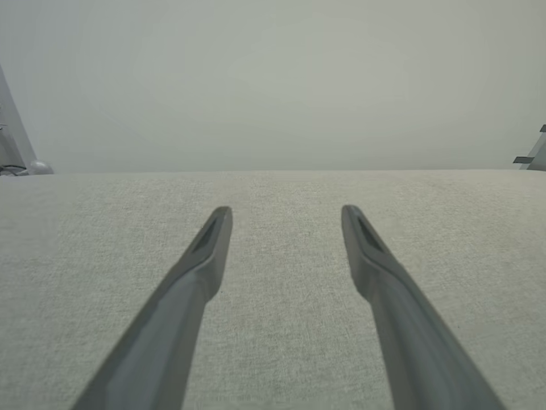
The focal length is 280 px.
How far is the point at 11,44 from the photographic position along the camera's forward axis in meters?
0.425

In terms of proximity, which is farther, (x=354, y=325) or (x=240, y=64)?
(x=240, y=64)

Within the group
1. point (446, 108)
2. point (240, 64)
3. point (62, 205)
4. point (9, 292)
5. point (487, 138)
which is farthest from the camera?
point (487, 138)

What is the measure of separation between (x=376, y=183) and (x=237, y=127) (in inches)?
12.26

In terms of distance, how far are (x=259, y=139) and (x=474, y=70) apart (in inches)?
18.36

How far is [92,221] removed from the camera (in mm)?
262

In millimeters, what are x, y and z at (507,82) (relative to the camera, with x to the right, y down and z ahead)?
(511, -267, 572)

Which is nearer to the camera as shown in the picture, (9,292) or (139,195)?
(9,292)

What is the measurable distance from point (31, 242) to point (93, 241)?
0.052 meters

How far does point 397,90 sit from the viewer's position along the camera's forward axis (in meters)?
0.553

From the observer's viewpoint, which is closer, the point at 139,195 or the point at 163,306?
the point at 163,306

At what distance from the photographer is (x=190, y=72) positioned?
48.6cm

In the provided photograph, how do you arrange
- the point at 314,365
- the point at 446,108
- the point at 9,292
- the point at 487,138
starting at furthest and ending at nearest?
1. the point at 487,138
2. the point at 446,108
3. the point at 9,292
4. the point at 314,365

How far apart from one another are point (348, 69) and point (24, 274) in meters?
0.550

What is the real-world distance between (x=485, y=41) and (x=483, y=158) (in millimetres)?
301

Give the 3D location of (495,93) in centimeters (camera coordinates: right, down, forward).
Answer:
(49.2, -24.6, 58.5)

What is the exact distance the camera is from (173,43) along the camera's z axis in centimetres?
45.4

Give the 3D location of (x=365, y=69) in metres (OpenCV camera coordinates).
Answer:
(0.179, -0.260, 0.520)

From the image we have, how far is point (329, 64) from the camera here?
505mm

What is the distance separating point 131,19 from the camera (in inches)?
16.75

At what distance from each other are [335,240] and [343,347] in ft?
0.332

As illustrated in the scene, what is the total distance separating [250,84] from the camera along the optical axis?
0.512 meters

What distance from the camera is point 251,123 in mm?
560
